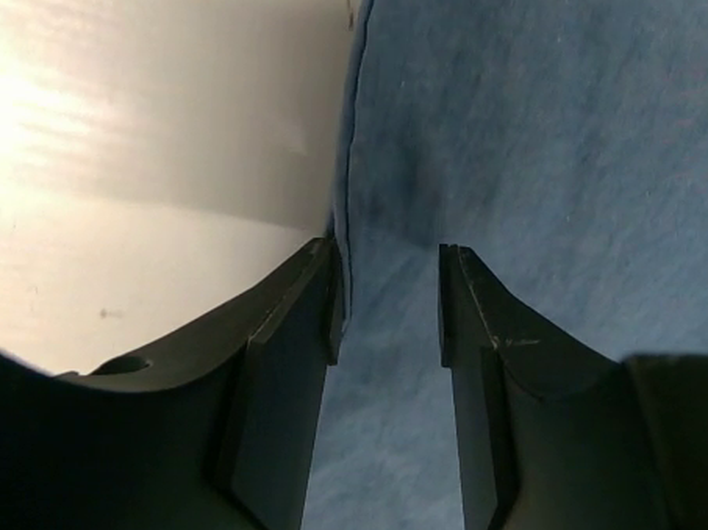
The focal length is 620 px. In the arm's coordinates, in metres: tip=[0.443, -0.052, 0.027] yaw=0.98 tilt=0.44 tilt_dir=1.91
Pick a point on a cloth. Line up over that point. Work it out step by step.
Cloth: pixel (633, 80)
Going straight down, the gripper lands at: (380, 237)
Gap right in the picture ≈ 0.063 m
Gap up in the picture ≈ 0.037 m
Picture right, in the arm's axes = (cos(yaw), sin(yaw)) = (cos(0.98), sin(0.98)) = (0.557, 0.830)
Picture up, in the arm's axes = (-sin(yaw), cos(yaw)) = (-0.830, 0.557)
Move = gap right · picture right + gap up · picture up = 0.063 · (0.557, 0.830) + 0.037 · (-0.830, 0.557) = (0.004, 0.073) m
Target = tip + move = (0.443, -0.052) + (0.004, 0.073) = (0.447, 0.021) m
Length of the move = √(0.004² + 0.073²) = 0.073 m
Lined up already (within 0.02 m)? 0.073 ≥ 0.02, so no
